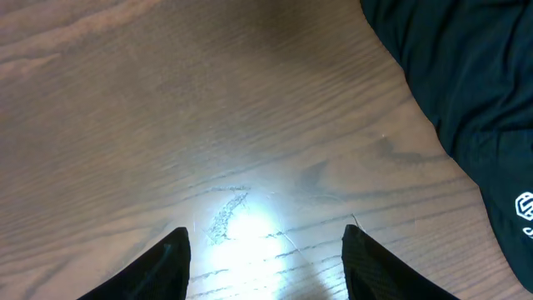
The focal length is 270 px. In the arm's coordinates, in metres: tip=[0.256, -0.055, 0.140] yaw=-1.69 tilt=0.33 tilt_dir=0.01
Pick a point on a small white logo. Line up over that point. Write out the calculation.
Small white logo: pixel (525, 200)
Where the gripper would land: (272, 171)
Offset right in the image ≈ 0.214 m
Offset up in the image ≈ -0.019 m
Image right, in the arm's axes = (cos(yaw), sin(yaw)) = (cos(-1.69), sin(-1.69)) = (-0.119, -0.993)
Image up, in the arm's axes = (-sin(yaw), cos(yaw)) = (0.993, -0.119)
Move = offset right · image right + offset up · image up = 0.214 · (-0.119, -0.993) + (-0.019) · (0.993, -0.119) = (-0.044, -0.210) m
Target = tip + move = (0.256, -0.055) + (-0.044, -0.210) = (0.212, -0.265) m
Length of the move = √((-0.044)² + (-0.210)²) = 0.215 m
Already lined up (within 0.02 m)? 0.215 ≥ 0.02, so no
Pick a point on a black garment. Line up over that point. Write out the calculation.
Black garment: pixel (458, 42)
Where the gripper would land: (272, 171)
Offset right in the image ≈ 0.151 m
Offset up in the image ≈ 0.112 m
Image right, in the arm's axes = (cos(yaw), sin(yaw)) = (cos(-1.69), sin(-1.69)) = (-0.119, -0.993)
Image up, in the arm's axes = (-sin(yaw), cos(yaw)) = (0.993, -0.119)
Move = offset right · image right + offset up · image up = 0.151 · (-0.119, -0.993) + 0.112 · (0.993, -0.119) = (0.093, -0.163) m
Target = tip + move = (0.256, -0.055) + (0.093, -0.163) = (0.349, -0.218) m
Length of the move = √(0.093² + (-0.163)²) = 0.188 m
Already lined up (within 0.02 m)? 0.188 ≥ 0.02, so no
